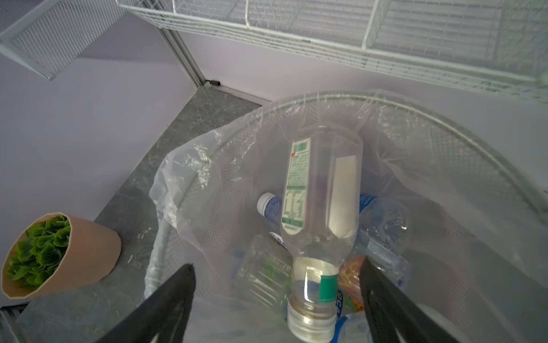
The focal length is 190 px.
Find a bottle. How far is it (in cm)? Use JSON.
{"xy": [385, 216], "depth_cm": 21.9}
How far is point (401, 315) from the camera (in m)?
0.065
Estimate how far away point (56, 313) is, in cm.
42.2
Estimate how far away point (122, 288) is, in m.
0.418
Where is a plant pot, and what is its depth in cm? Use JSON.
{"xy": [92, 254], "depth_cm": 38.1}
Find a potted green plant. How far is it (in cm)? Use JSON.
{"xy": [63, 254], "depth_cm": 35.5}
